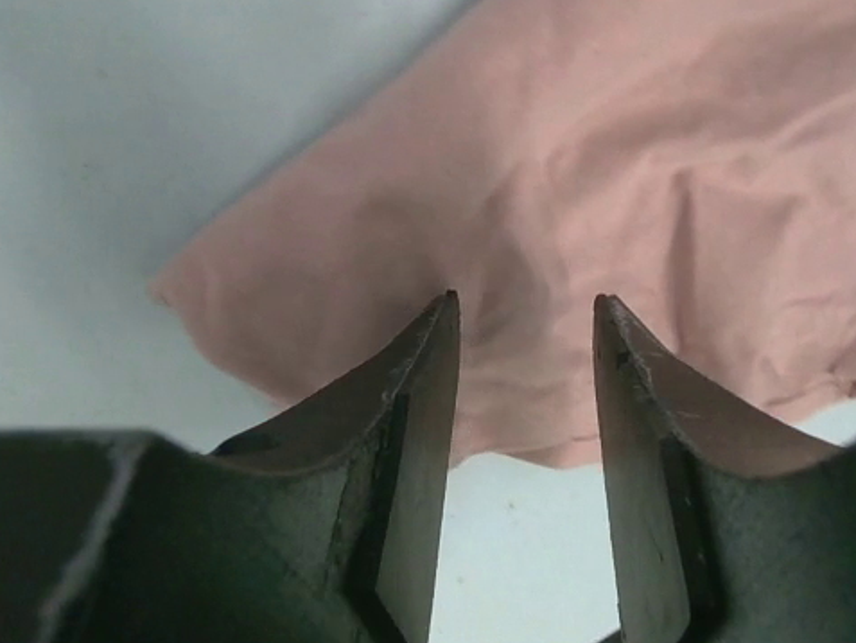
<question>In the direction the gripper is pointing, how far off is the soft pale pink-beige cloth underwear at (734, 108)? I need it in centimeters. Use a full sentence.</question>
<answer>Only counting the approach direction, the soft pale pink-beige cloth underwear at (734, 108) is forward of the fingertip plane by 6.2 cm.</answer>
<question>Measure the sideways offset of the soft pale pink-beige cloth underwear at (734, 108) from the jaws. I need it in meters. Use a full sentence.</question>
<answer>Laterally, the soft pale pink-beige cloth underwear at (734, 108) lies away from the gripper tips by 0.056 m to the right.</answer>
